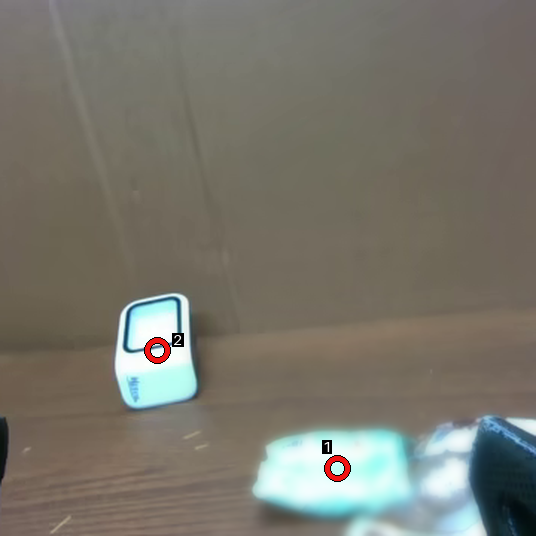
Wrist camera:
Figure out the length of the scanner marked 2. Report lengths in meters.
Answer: 0.14 m
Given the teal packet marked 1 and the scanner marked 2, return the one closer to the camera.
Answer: the teal packet
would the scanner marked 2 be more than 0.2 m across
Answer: no
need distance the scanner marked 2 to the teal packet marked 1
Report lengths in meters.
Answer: 0.25 m
